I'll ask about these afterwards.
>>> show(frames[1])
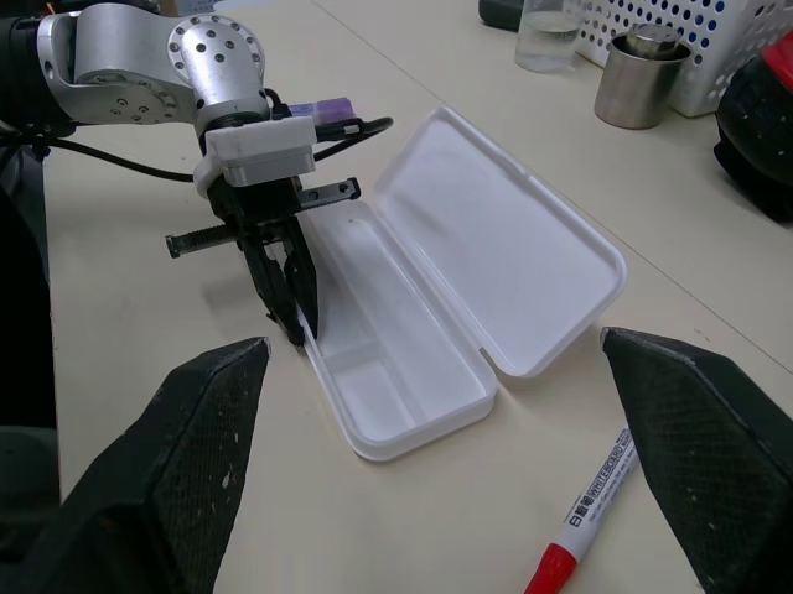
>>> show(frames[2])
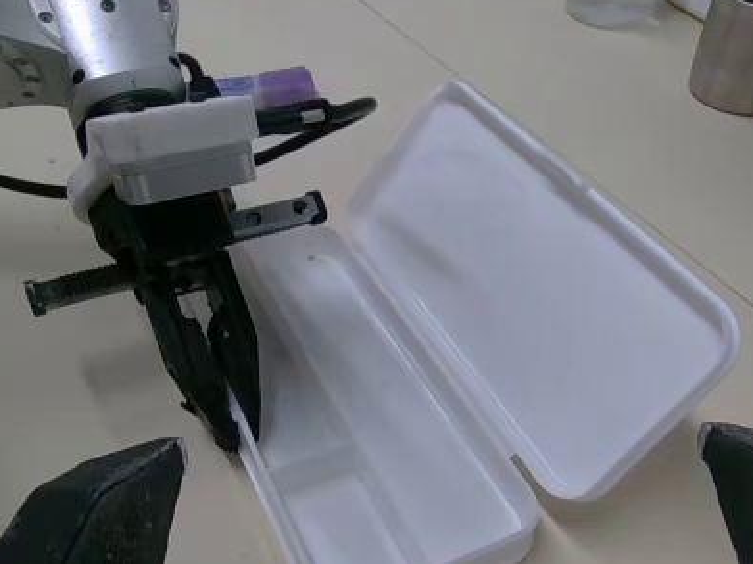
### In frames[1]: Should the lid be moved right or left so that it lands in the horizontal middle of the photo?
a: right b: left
b: left

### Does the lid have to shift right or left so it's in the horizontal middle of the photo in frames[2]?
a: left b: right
a: left

